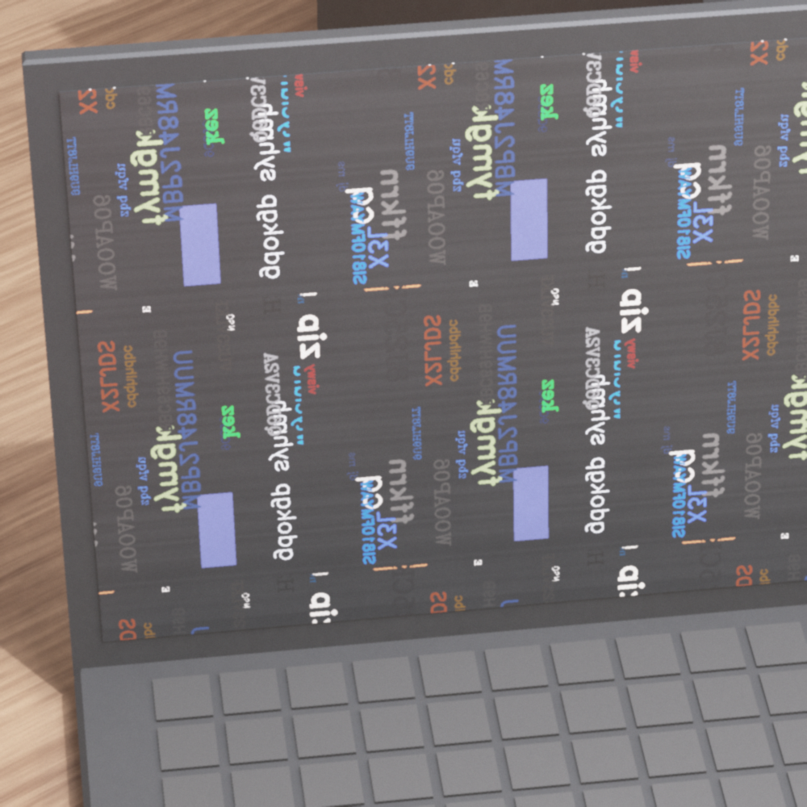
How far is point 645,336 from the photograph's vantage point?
0.939m

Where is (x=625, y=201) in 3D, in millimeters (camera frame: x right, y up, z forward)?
(60, 55, 918)

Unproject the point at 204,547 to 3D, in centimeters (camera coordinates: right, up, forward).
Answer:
(-5.6, -4.0, 95.3)

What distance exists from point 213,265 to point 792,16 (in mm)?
167

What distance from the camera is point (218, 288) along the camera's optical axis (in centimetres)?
91.5

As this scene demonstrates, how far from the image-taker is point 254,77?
0.887 m

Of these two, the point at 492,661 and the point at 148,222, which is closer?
the point at 148,222

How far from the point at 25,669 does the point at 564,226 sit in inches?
8.19

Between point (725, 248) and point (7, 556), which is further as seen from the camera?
point (7, 556)

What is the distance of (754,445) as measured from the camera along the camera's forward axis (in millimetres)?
960

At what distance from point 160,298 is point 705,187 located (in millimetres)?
150

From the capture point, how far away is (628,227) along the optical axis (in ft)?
3.023

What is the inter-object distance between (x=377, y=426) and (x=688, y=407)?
0.288 ft

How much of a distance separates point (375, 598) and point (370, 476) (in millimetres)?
40

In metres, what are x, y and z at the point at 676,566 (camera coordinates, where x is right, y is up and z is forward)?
(0.078, -0.047, 0.976)

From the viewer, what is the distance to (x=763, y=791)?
3.058 feet

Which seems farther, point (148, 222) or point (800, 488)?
point (800, 488)

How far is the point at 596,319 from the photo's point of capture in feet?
3.064

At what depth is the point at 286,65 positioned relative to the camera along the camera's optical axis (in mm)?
887

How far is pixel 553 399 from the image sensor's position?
0.944 meters
